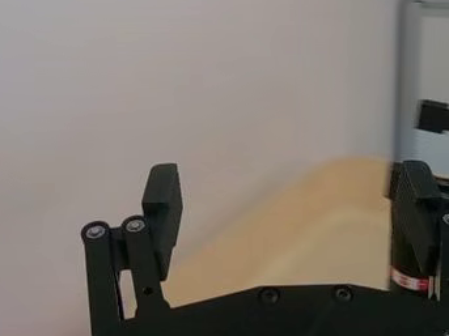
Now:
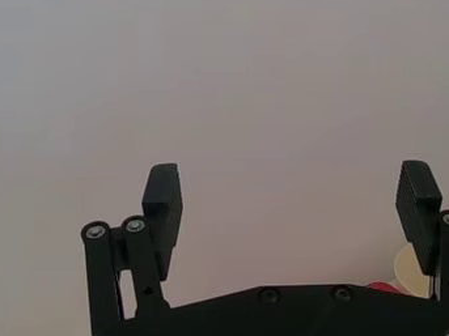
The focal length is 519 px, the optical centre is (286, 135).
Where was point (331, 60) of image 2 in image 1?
[11, 67]
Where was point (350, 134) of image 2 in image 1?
[57, 158]
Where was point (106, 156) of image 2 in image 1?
out of view
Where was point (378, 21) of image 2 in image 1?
[77, 12]
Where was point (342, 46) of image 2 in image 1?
[25, 46]
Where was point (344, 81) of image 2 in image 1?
[37, 93]
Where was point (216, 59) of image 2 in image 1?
out of view
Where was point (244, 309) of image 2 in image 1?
on the gripper
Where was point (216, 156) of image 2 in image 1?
out of view
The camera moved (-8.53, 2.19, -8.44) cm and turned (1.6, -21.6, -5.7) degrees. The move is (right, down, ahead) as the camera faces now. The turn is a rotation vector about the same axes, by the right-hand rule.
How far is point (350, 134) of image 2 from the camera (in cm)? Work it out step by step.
In image 1: (57, 158)
Lens distortion: small
Without the rotation = (57, 158) rotated by (-1.6, 21.6, 5.7) degrees = (264, 158)
Shift in x = 264 − 350 = -86 px
Pixels from centre = 264 − 286 = -22 px
Depth = (focal length × move right − pixels from centre × move ahead) ÷ shift = (519 × (-8.53) − (-22) × (-8.44)) ÷ (-86) = (-4427.07 − 185.68) ÷ (-86) = -4612.75 ÷ (-86) = 53.6 cm
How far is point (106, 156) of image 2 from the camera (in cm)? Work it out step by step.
In image 1: out of view, so can't triangulate
Depth ≈ 40.6 cm
